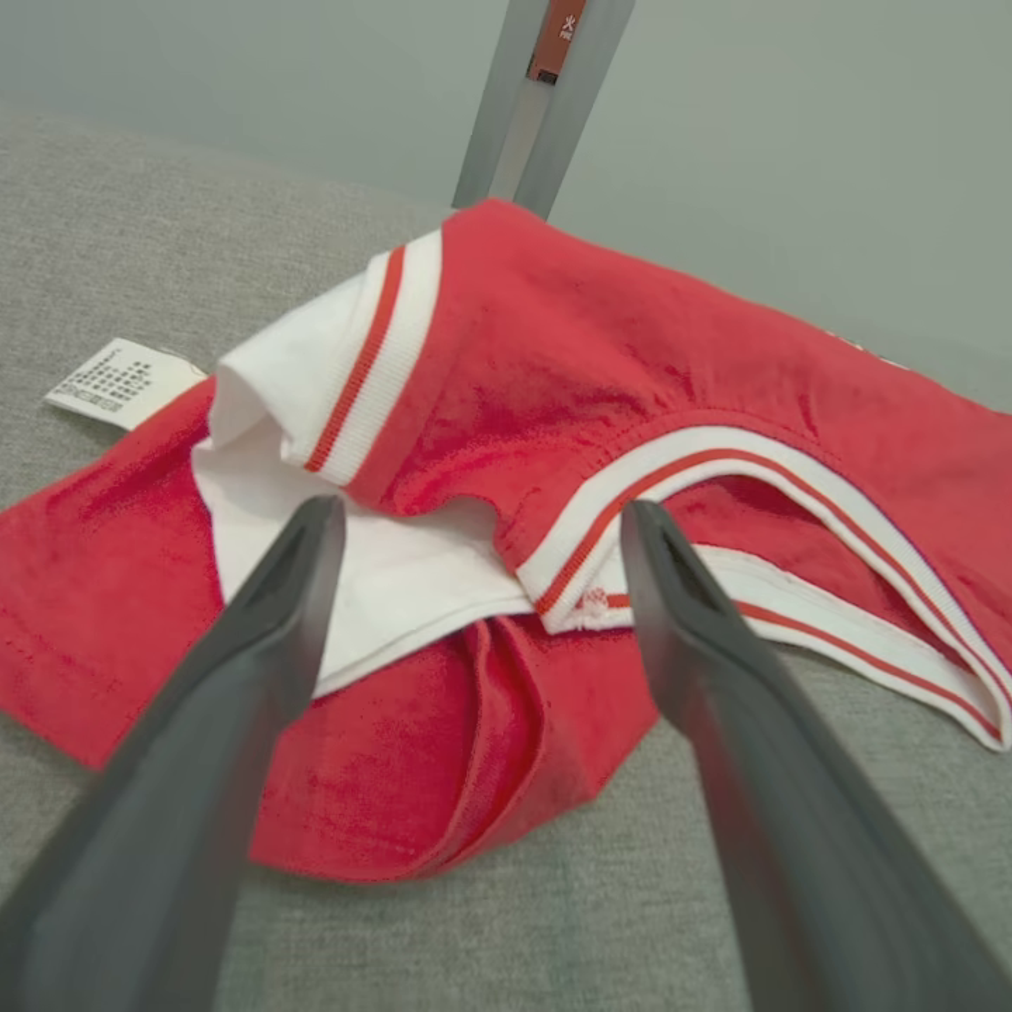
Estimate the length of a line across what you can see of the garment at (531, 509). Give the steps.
Physical size ≈ 13.9 cm
Edges: (470, 209), (591, 798)
Apparent size = √((591 - 470)² + (798 - 209)²) = 601 px
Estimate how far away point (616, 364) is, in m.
0.177
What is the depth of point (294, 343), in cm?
13.8
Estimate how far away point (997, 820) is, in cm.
17.2
